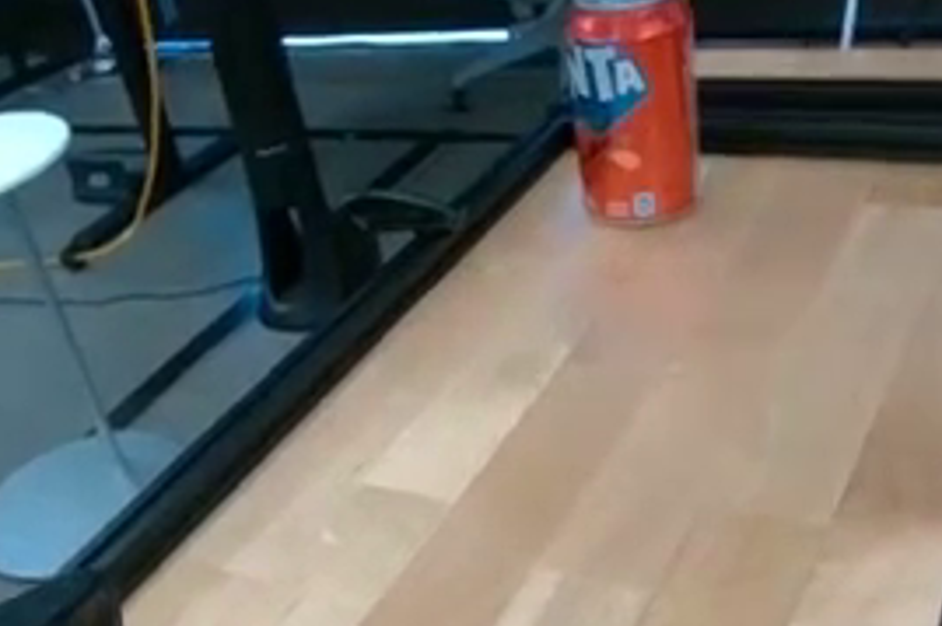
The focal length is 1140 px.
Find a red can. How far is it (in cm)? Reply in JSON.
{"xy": [628, 12], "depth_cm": 57.3}
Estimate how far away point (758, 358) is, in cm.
51.1
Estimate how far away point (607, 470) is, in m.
0.464
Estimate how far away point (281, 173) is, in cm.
255.2
